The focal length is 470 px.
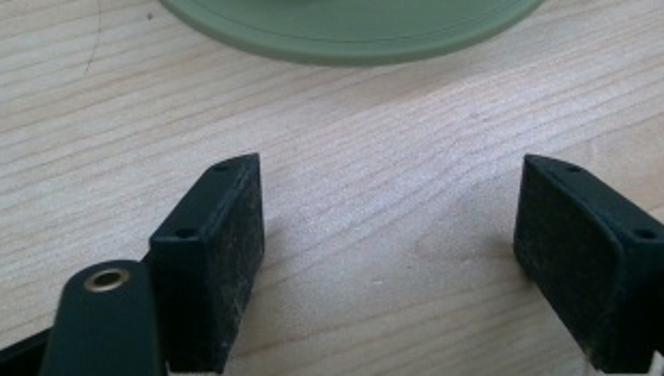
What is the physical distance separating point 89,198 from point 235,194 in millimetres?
57

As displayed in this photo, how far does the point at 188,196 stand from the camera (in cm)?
7.7

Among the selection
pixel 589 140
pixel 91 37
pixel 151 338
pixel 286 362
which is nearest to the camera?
pixel 151 338

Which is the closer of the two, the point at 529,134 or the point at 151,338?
the point at 151,338

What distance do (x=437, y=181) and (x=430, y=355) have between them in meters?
0.04

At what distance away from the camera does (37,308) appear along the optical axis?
4.11 inches

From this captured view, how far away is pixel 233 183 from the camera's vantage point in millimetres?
81

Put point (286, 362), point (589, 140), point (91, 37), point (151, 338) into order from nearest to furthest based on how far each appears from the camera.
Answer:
point (151, 338), point (286, 362), point (589, 140), point (91, 37)

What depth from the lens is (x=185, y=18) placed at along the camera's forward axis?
0.463 ft

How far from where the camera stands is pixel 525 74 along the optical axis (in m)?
0.13

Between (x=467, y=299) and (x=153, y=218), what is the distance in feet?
0.25

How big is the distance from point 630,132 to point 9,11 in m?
0.19

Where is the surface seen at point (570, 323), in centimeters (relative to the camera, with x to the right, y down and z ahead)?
(3.9, 2.2, 7.6)

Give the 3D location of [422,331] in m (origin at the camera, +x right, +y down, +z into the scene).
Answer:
(0.019, 0.030, 0.100)

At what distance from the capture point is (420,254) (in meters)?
0.11

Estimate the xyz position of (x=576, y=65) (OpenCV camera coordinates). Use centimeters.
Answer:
(7.1, -3.6, 13.2)

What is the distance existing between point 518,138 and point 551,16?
0.162 ft

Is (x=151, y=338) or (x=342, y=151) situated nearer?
(x=151, y=338)

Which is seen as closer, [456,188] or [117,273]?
[117,273]

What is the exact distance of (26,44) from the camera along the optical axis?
0.14 meters

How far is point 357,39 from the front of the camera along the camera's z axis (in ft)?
0.44

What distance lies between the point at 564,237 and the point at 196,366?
0.06m

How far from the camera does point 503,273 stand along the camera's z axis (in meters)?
0.10
